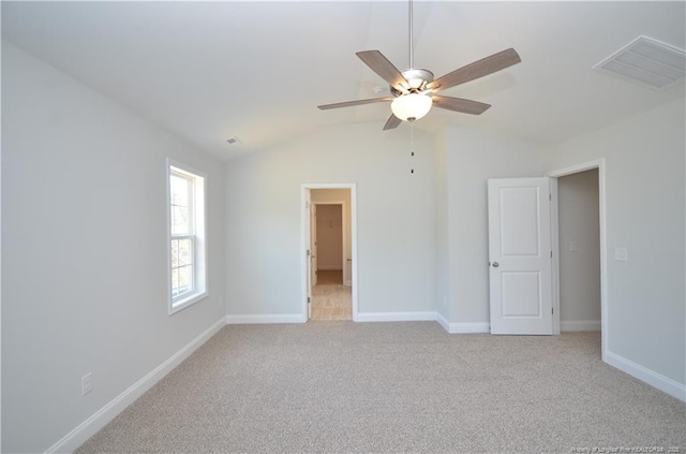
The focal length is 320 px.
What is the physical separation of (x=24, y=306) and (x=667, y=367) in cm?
444

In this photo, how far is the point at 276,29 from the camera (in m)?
2.03

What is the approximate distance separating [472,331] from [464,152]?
227 centimetres

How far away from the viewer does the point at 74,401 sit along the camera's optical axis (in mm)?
1967

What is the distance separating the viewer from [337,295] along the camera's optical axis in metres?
6.43

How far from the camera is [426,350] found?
3475mm

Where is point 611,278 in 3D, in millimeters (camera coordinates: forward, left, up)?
(3053, -2590, -496)

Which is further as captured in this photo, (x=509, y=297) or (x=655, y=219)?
(x=509, y=297)

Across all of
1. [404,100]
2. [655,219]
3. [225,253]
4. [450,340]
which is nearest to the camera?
[404,100]

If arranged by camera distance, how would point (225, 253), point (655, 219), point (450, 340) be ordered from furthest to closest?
1. point (225, 253)
2. point (450, 340)
3. point (655, 219)

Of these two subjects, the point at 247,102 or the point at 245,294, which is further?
the point at 245,294

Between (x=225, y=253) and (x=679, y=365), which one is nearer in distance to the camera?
(x=679, y=365)

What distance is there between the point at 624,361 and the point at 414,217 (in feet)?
8.72

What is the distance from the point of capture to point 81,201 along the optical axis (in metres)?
2.05

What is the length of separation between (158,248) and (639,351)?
4.40 m

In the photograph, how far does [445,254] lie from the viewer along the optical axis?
4191mm

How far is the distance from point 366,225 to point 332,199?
344cm

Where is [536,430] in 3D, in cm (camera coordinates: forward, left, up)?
(208, -127, -134)

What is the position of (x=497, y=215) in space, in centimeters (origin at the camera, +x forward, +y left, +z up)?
(392, -192, 15)

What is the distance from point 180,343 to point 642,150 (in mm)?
4682

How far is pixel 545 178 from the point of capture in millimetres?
3848

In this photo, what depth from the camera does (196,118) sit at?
2.98m

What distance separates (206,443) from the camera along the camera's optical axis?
6.52 ft
